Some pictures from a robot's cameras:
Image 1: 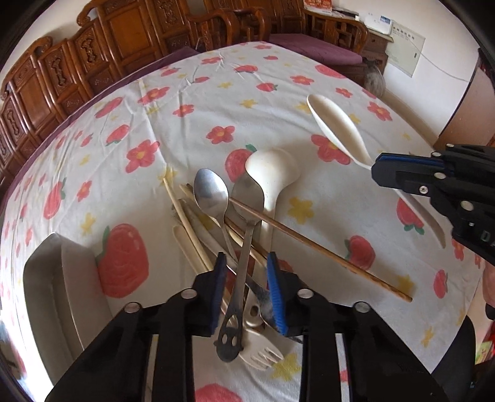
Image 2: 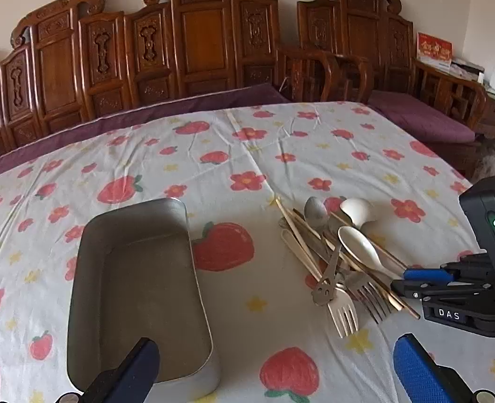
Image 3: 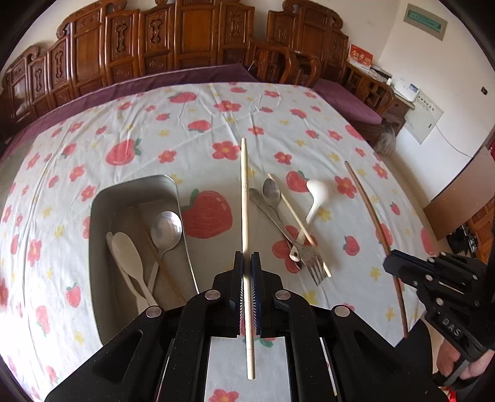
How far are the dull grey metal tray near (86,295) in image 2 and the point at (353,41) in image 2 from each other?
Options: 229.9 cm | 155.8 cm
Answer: 155.8 cm
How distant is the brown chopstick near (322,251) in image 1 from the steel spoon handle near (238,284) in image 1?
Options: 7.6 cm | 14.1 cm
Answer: 7.6 cm
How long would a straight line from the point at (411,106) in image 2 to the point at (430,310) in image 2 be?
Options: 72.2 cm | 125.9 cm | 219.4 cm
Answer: 125.9 cm
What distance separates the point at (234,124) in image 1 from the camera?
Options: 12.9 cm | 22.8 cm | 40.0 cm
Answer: 22.8 cm
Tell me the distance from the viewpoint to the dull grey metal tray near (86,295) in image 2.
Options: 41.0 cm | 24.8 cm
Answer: 24.8 cm
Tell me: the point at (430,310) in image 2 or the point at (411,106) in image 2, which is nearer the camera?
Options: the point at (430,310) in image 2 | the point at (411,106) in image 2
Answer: the point at (430,310) in image 2
